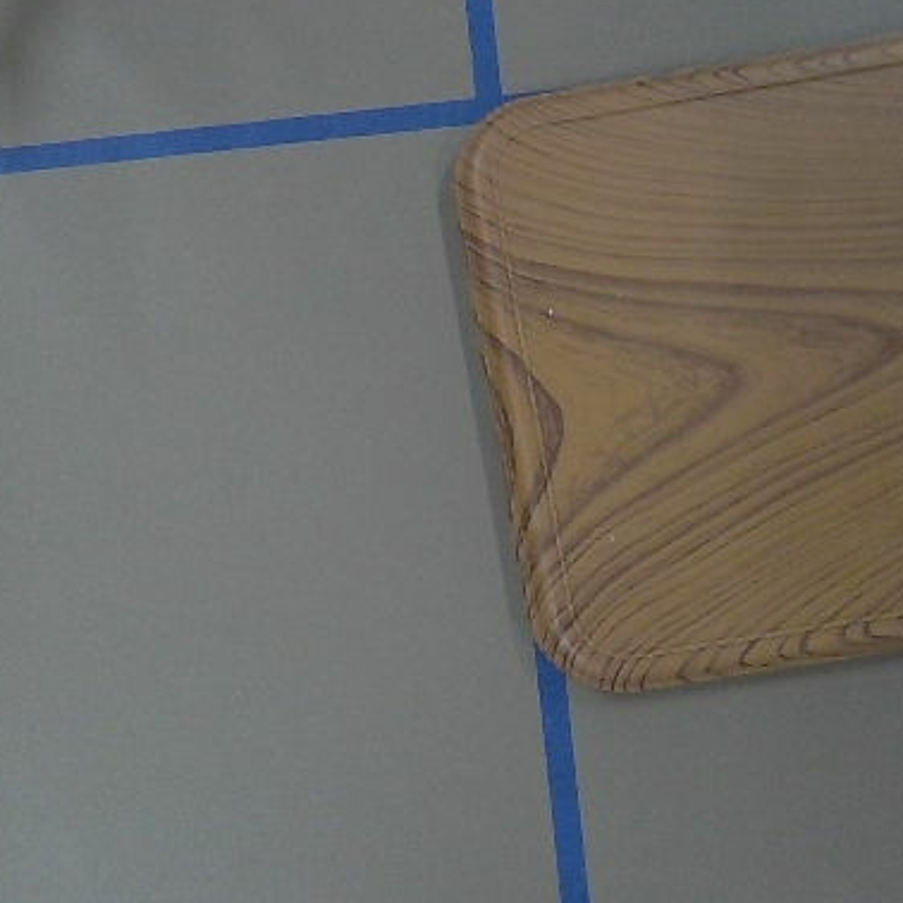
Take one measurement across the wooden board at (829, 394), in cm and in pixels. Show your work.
True size ≈ 21.4 cm
Edge pixels: (776, 60), (871, 652)
Apparent size = √((871 - 776)² + (652 - 60)²) = 600 px
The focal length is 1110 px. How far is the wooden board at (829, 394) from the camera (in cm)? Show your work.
Distance from the camera = focal length × true size / apparent size = 1110 × 21.4 / 600 = 39.6 cm
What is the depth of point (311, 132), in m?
0.423
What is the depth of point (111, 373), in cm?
41.9
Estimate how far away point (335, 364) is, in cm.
41.4
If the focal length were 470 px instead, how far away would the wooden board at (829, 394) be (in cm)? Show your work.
Distance from the camera = focal length × true size / apparent size = 470 × 21.4 / 600 = 16.8 cm
